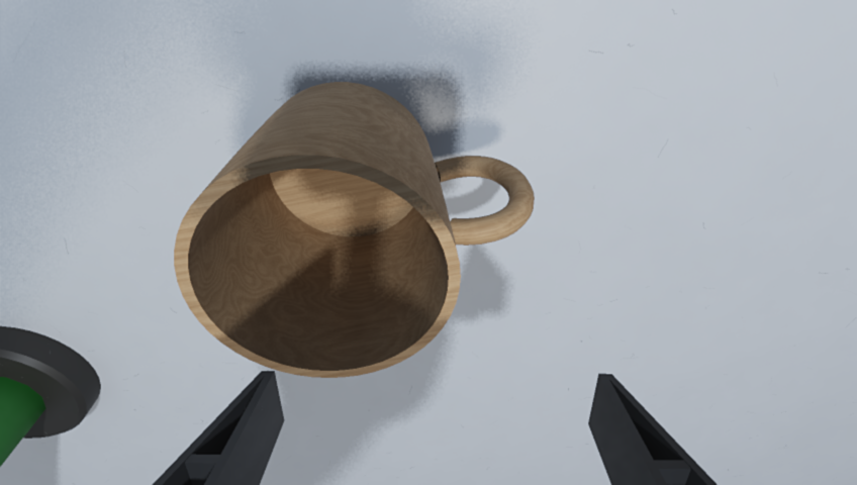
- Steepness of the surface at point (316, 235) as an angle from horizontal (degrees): 87
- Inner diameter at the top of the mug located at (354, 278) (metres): 0.08
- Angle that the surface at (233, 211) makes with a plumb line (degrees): 1
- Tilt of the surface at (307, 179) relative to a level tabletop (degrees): 0
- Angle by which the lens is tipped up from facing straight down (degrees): 33
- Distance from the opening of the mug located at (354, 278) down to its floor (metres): 0.09
